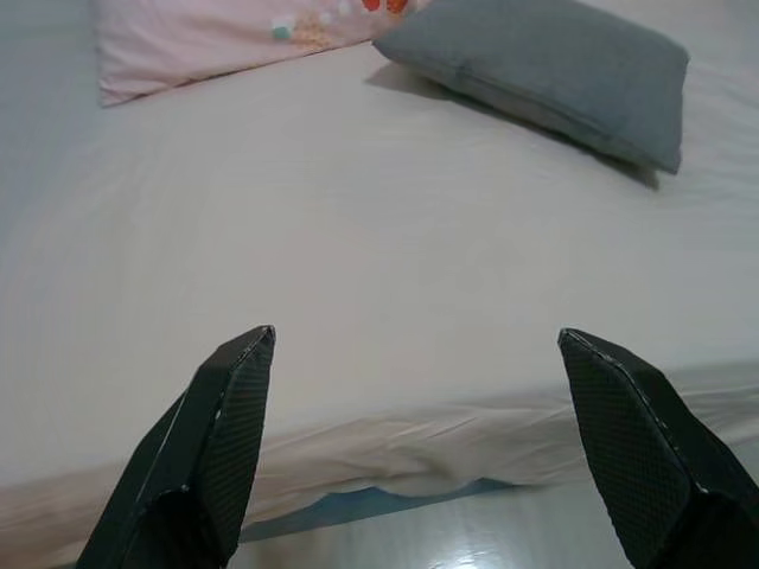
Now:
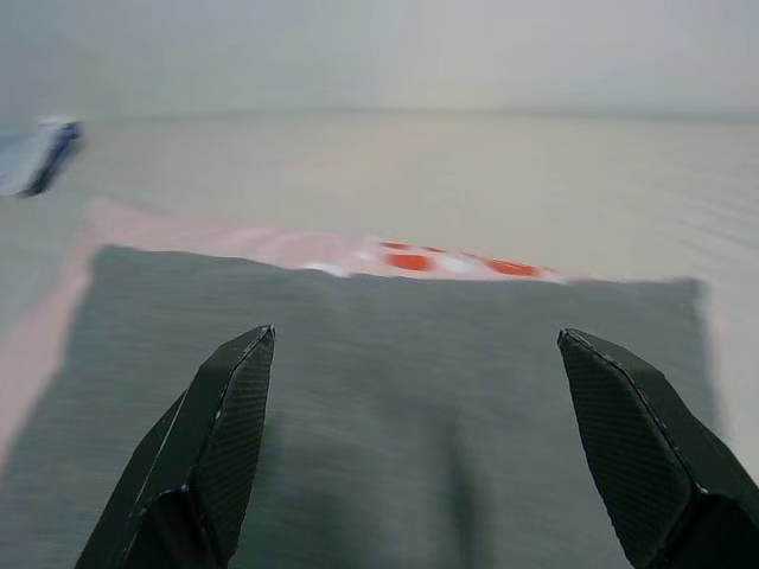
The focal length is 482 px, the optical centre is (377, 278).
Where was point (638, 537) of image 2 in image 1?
on the gripper
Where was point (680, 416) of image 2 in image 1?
on the gripper
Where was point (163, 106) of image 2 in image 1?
[44, 17]
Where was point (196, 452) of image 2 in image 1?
on the gripper
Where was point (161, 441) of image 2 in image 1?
on the gripper
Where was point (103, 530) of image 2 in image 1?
on the gripper
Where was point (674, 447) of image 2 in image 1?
on the gripper
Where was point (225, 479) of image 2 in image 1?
on the gripper
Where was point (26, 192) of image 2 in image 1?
out of view
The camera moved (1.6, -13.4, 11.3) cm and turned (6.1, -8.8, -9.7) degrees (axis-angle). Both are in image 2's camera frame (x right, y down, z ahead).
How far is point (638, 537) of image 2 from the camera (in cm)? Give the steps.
Same point in image 1: it moves with the camera, so can't triangulate
Depth ≈ 7.7 cm
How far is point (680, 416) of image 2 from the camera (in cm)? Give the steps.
Same point in image 1: it moves with the camera, so can't triangulate
Depth ≈ 7.7 cm
